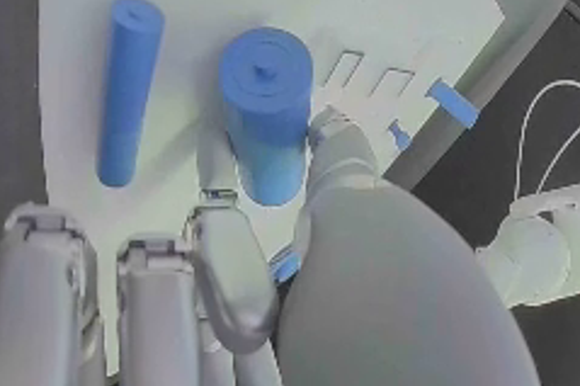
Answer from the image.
Longest visible extent of the slim blue cylinder at (127, 86)? Roughly is fine.
about 5 centimetres

